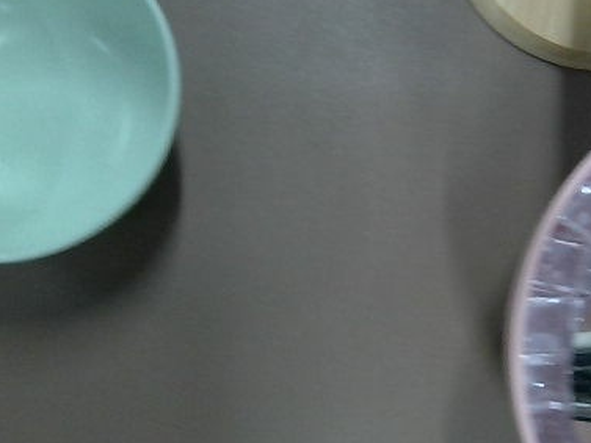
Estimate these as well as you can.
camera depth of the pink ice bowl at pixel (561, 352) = 25.4 cm
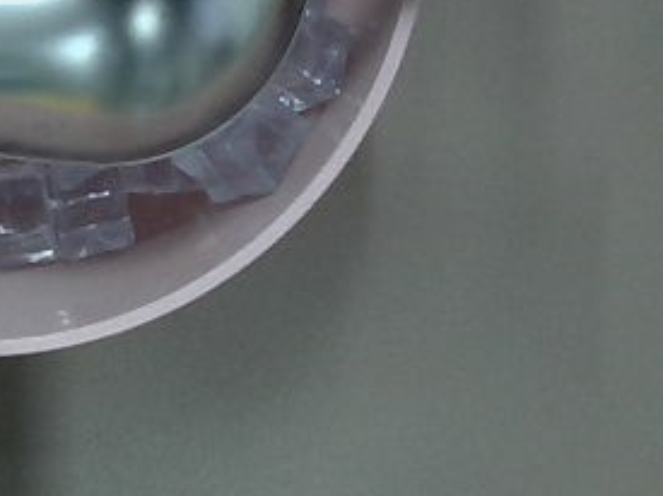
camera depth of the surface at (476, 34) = 34.7 cm
